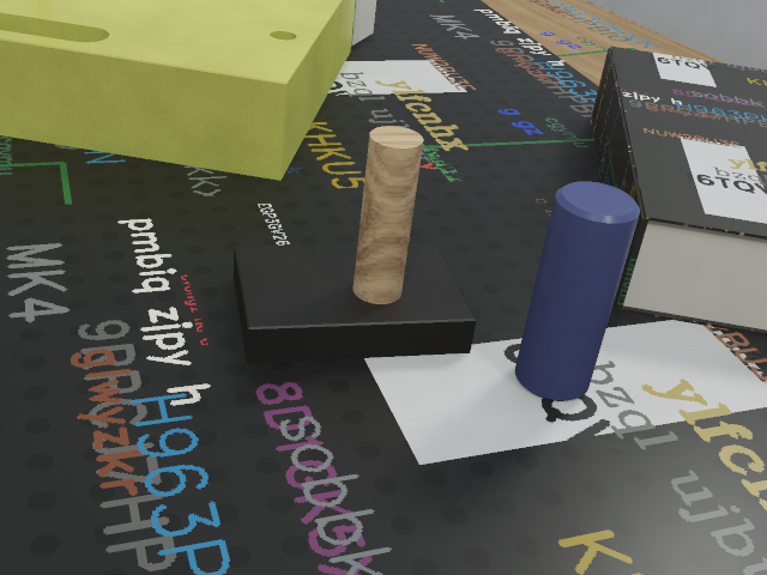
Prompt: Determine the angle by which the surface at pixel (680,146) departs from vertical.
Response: ~90 deg

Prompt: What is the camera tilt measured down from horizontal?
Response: ~32 deg

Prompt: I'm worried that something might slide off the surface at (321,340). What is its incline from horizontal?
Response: ~90 deg

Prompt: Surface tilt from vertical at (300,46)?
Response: ~90 deg

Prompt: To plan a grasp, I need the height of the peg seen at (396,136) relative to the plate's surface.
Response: ~0.050 m

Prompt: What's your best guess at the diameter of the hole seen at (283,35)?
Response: ~0.011 m

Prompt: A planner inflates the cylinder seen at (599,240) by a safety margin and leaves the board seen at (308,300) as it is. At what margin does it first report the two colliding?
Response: ~0.014 m

